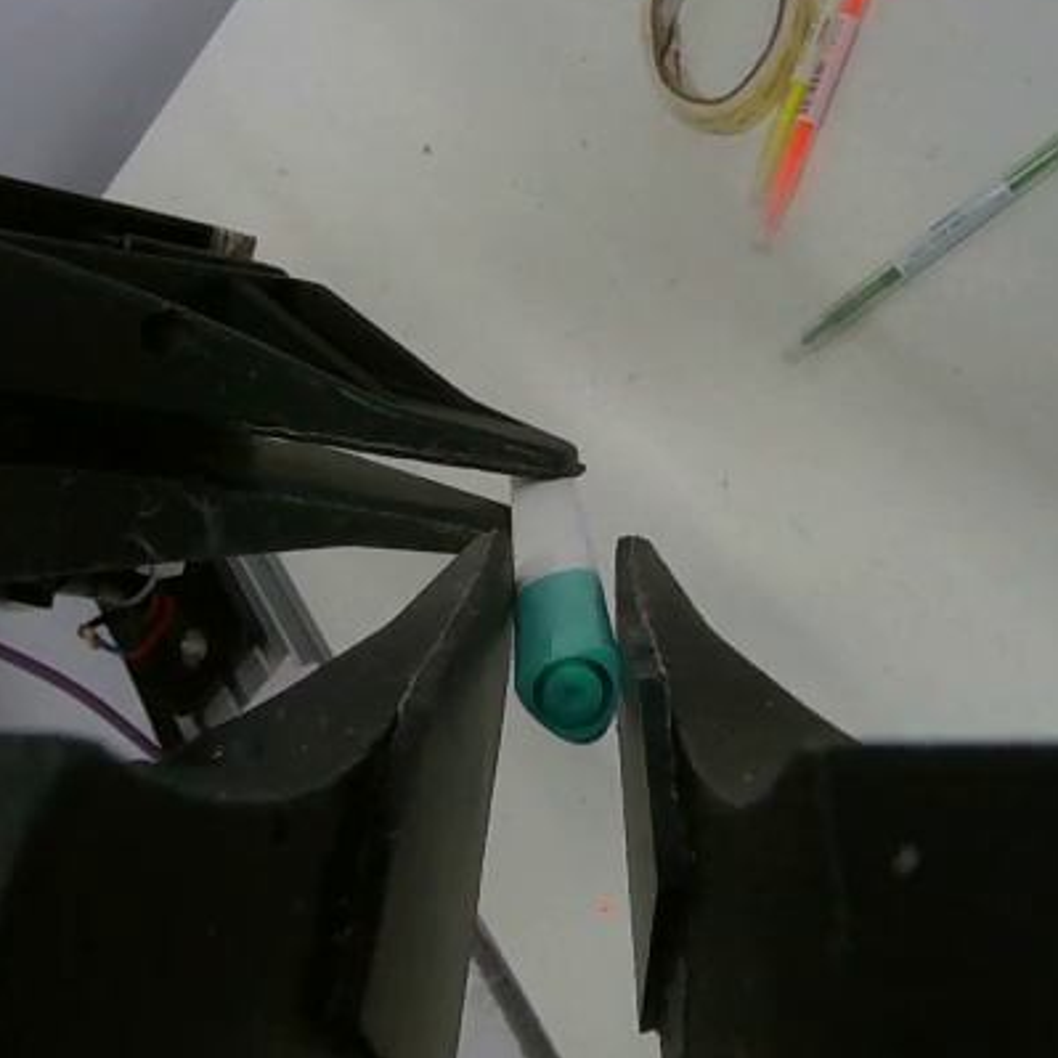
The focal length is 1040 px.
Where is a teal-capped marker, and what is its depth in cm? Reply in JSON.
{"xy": [563, 632], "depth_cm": 13.0}
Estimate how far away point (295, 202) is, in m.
0.61
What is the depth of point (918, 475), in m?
0.38
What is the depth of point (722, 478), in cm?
41.8
